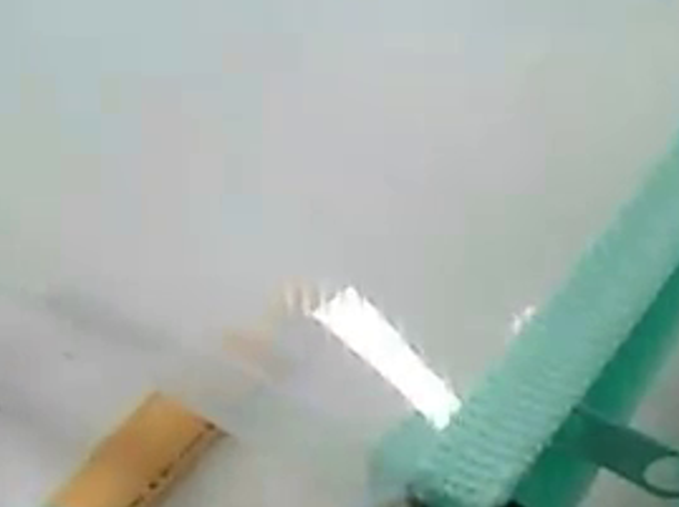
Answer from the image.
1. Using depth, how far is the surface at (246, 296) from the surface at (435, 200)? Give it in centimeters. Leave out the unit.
3.7
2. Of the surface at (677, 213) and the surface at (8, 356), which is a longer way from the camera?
surface at (8, 356)
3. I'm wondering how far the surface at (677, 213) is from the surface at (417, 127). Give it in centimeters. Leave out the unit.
6.8
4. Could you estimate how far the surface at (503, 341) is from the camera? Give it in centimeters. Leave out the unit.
18.0
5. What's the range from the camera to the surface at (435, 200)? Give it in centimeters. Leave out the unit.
19.5
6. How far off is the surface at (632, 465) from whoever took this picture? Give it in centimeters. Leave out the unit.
14.0
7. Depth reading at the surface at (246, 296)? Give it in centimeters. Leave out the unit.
20.2
